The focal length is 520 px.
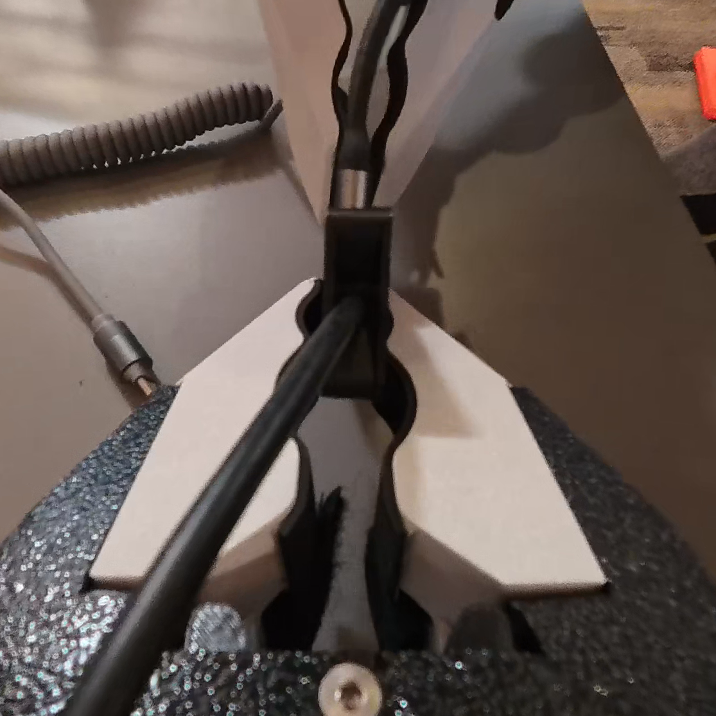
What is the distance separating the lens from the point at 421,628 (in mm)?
146

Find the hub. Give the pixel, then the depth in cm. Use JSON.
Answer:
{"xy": [359, 255], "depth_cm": 8.8}

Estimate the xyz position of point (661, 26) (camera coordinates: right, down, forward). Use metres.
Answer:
(0.954, -1.056, 1.620)

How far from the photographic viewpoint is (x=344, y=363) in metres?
0.095

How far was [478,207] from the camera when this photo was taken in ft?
0.724

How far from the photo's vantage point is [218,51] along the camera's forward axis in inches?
10.03

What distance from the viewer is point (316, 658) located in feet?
0.177

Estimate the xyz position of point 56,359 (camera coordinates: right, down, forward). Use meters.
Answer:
(-0.102, 0.000, 0.171)

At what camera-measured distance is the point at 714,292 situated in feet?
0.690

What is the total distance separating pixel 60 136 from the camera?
197mm

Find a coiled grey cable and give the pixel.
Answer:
[128,135]

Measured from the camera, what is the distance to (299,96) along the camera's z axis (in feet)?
0.440
